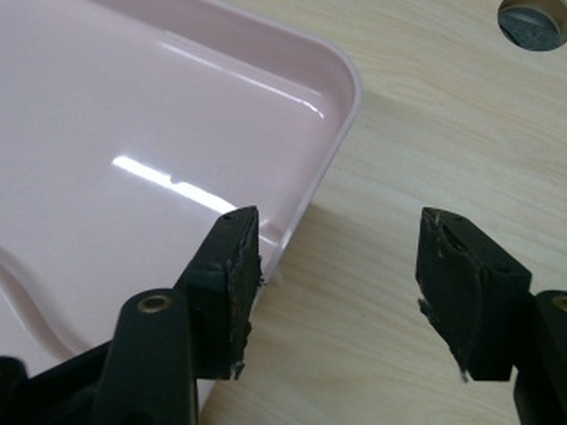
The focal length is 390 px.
Query: Which is the far one, the spot at (55, 305) or the spot at (110, 61)? Tell me briefly.
Result: It's the spot at (110, 61).
Query: Give me the depth of the spot at (477, 22). (in centimetres) Tell me briefly.
Result: 24.9 cm.
Query: What's the 3D distance the spot at (55, 305) to the spot at (204, 119) in centimetres? Tell me briefly.
Result: I'd say 14.0 cm.
Query: How far does the spot at (477, 22) sit from the spot at (147, 238) in centimetres? Tell me briefly.
Result: I'd say 25.4 cm.
Query: How far off is the spot at (204, 119) from whoever took this picture in centimetres? Tell me briefly.
Result: Around 24.7 cm.
